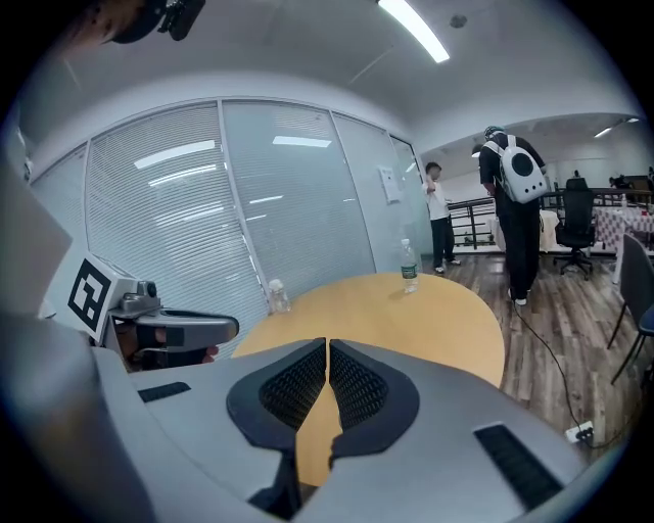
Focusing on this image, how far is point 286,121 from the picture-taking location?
3.321 feet

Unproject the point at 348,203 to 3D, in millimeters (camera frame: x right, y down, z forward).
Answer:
(195, -548, 1380)

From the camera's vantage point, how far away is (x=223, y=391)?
4.0 cm

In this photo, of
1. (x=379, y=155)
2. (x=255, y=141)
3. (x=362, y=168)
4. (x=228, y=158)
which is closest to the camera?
(x=228, y=158)

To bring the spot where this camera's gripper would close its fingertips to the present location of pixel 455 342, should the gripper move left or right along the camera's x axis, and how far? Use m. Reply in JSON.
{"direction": "right", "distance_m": 0.330}

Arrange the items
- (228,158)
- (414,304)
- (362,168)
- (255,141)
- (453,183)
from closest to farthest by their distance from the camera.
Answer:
1. (414,304)
2. (228,158)
3. (255,141)
4. (362,168)
5. (453,183)

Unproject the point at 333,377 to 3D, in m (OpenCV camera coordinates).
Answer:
(0.004, 0.079, 0.091)

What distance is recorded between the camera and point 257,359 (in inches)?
2.71

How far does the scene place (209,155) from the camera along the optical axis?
0.744m

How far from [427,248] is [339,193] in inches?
77.89

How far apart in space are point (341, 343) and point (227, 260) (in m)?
0.987

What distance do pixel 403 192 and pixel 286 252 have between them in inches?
73.11

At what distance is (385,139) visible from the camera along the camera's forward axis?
5.923 ft

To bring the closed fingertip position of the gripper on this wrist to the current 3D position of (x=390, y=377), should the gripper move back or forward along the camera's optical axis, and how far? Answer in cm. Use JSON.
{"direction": "back", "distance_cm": 5.0}

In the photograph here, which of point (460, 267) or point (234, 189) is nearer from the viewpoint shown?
point (234, 189)

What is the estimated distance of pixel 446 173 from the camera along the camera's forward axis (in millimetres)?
3161

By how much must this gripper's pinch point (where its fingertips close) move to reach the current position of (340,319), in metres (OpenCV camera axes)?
(0.059, 0.177, 0.495)

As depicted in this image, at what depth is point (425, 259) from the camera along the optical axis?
2.343 metres

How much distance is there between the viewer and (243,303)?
0.910 meters

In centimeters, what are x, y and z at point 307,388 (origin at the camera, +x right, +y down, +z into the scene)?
(-1.3, 7.6, 7.7)

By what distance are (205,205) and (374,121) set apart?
230.6cm

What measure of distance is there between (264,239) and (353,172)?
1100 millimetres

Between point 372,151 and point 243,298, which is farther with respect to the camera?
point 372,151

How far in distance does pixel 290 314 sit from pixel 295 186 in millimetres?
906

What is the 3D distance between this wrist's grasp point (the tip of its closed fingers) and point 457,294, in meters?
0.619

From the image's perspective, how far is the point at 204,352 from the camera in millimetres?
135

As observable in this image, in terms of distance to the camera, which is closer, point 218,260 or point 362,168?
point 218,260
